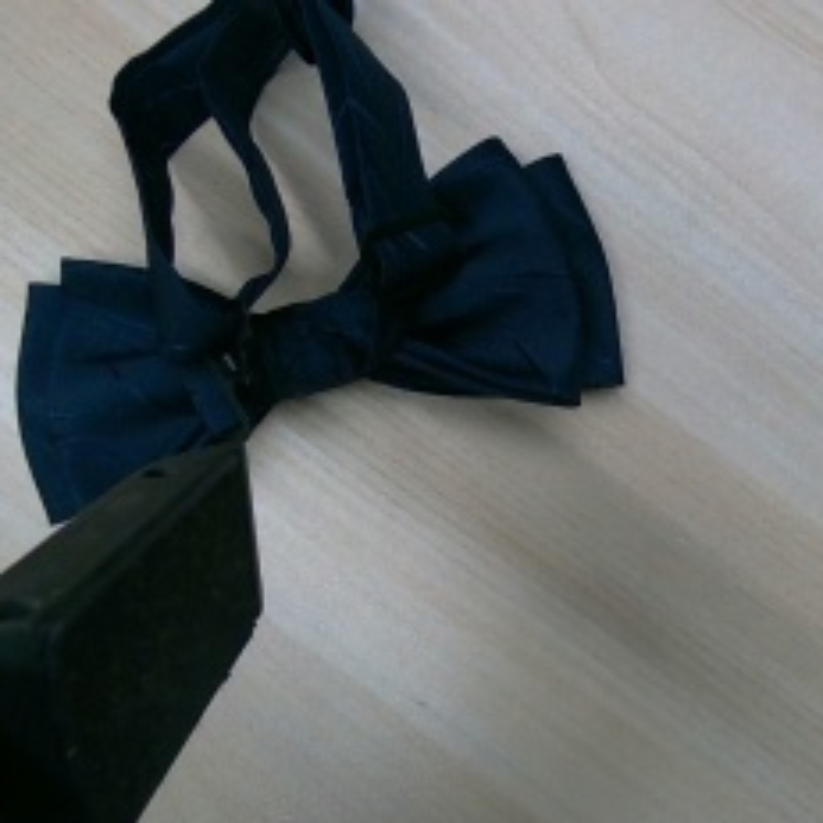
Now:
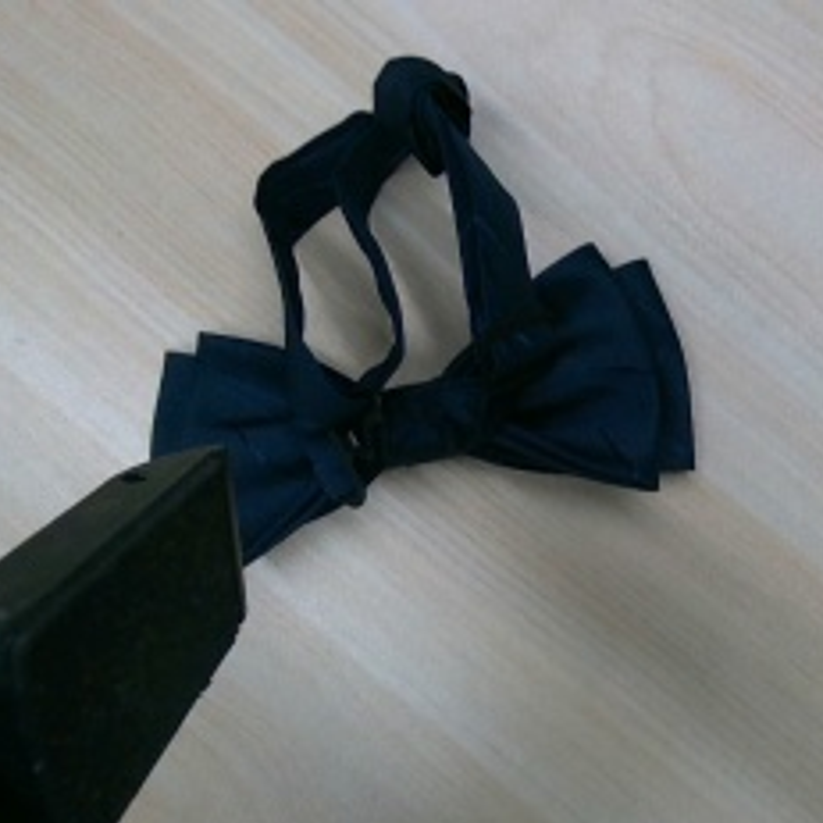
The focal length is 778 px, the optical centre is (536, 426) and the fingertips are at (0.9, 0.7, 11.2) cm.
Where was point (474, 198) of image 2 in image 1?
[347, 79]
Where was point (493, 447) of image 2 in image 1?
[396, 368]
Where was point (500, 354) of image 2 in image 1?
[389, 258]
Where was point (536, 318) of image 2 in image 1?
[433, 220]
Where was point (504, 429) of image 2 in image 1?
[403, 345]
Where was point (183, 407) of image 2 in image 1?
[50, 344]
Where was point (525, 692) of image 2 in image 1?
[455, 640]
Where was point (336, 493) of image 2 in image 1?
[219, 426]
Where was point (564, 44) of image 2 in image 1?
out of view
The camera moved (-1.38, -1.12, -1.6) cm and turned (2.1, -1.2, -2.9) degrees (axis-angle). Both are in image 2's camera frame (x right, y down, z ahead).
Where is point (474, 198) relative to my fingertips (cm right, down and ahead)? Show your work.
Same point in image 1: (347, 79)
Lens distortion: small
Corrected for the turn = (347, 79) rotated by (-2.1, 1.2, 2.9) degrees = (384, 106)
Shift in y = 106 − 198 = -92 px
Pixels from centre = 106 − 426 = -320 px
Depth = (focal length × move down − pixels from centre × move ahead) / shift = (778 × (-1.12) − (-320) × (-1.6)) / (-92) = (-871.36 − 512) / (-92) = -1383.36 / (-92) = 15.0 cm
Right of the camera = (x − centre x) × depth / focal length = (474 − 536) × 15.0 / 778 = -1.2 cm
Down from the camera = (y − centre y) × depth / focal length = (198 − 426) × 15.0 / 778 = -4.4 cm
From the fingertips = (right, down, depth) − fingertips = (-1.2, -4.4, 15.0) − (0.9, 0.7, 11.2) = (-2.1, -5.1, 3.8) cm
Is that point where the fingertips would close? no
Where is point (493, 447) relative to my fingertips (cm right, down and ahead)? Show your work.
Same point in image 1: (396, 368)
Lens distortion: small
Corrected for the turn = (396, 368) rotated by (-2.1, 1.2, 2.9) degrees = (415, 390)
Shift in x = 415 − 493 = -78 px
Pixels from centre = 415 − 536 = -121 px
Depth = (focal length × move right − pixels from centre × move ahead) / shift = (778 × (-1.38) − (-121) × (-1.6)) / (-78) = (-1073.64 − 193.6) / (-78) = -1267.24 / (-78) = 16.2 cm
Right of the camera = (x − centre x) × depth / focal length = (493 − 536) × 16.2 / 778 = -0.9 cm
Down from the camera = (y − centre y) × depth / focal length = (447 − 426) × 16.2 / 778 = 0.4 cm
From the fingertips = (right, down, depth) − fingertips = (-0.9, 0.4, 16.2) − (0.9, 0.7, 11.2) = (-1.8, -0.3, 5.0) cm
Is that point where the fingertips would close? no
